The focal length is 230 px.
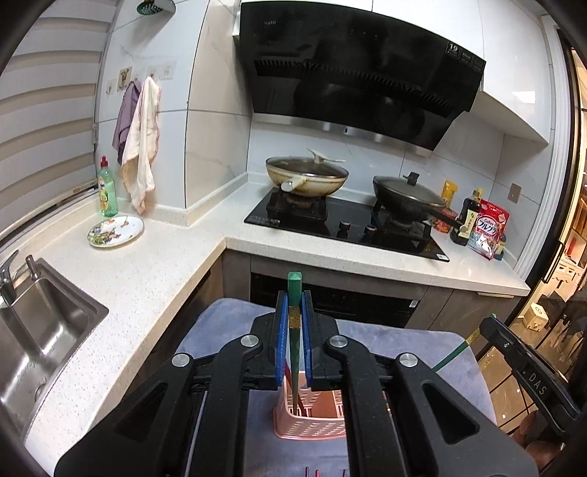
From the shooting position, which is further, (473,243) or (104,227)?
(473,243)

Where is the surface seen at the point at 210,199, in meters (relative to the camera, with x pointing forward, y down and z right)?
(0.772, -0.141, -0.304)

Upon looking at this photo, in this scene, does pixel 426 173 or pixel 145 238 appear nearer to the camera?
pixel 145 238

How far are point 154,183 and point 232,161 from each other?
405 millimetres

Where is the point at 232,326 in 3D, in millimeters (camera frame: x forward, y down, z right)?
(436, 184, -131)

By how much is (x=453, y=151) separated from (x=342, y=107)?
0.66m

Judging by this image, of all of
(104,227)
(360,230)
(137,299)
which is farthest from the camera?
(360,230)

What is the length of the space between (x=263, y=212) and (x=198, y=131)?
36.8cm

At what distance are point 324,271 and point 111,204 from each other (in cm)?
79.0

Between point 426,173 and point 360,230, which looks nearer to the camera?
point 360,230

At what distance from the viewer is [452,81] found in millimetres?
506

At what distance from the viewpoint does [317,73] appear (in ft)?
2.31

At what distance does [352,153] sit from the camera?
1.04 metres

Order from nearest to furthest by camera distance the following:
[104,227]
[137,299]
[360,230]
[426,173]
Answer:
[137,299] < [104,227] < [360,230] < [426,173]

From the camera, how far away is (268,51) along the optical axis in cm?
59.4

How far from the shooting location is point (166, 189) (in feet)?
2.01

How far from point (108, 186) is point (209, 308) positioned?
1.955 ft

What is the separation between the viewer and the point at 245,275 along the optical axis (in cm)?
71.6

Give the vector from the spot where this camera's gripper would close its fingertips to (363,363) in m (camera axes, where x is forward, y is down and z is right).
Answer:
(-0.068, 0.006, 0.022)

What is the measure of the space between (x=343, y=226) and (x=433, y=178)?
0.70 m

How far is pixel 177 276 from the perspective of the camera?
45.5cm

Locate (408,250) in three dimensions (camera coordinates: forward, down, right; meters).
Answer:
(0.726, 0.041, 0.401)

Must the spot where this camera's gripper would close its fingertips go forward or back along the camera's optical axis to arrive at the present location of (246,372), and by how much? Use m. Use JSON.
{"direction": "back", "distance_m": 0.066}

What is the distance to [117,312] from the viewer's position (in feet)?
1.06

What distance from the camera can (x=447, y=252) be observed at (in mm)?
766

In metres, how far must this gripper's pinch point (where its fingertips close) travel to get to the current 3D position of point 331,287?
0.58

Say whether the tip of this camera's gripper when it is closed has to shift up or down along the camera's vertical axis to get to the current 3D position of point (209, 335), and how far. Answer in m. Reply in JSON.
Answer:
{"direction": "down", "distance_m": 0.160}
